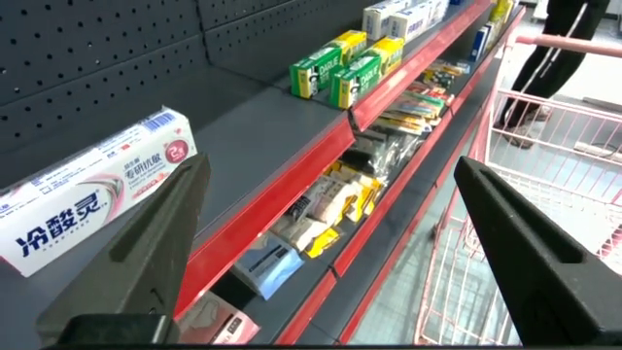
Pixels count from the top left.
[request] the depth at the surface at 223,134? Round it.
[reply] 42 cm
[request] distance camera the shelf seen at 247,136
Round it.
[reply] 42 cm
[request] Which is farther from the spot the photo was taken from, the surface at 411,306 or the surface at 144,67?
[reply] the surface at 411,306
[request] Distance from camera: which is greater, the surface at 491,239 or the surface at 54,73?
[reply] the surface at 54,73
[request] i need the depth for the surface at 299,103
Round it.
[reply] 48 cm
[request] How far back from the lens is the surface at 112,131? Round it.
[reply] 45 cm
